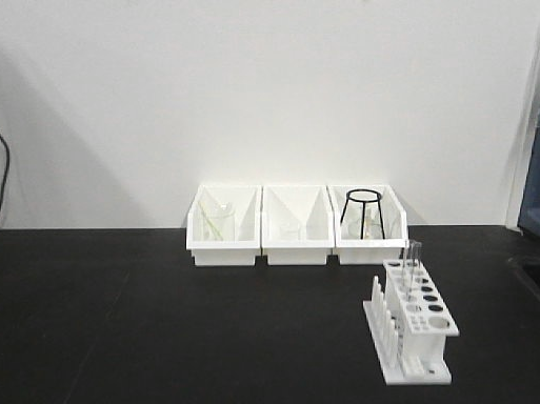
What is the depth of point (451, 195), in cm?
131.5
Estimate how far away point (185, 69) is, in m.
1.18
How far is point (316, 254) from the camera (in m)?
1.14
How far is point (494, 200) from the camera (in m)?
1.34
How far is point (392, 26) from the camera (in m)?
1.16
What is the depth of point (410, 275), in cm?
90.1
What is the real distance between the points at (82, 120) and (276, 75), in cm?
46.7
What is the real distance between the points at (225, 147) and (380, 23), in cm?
44.5
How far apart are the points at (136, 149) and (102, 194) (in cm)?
14.6
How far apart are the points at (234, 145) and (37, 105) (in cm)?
46.1
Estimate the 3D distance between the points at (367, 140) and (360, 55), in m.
0.19
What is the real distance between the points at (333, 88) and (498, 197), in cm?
50.5
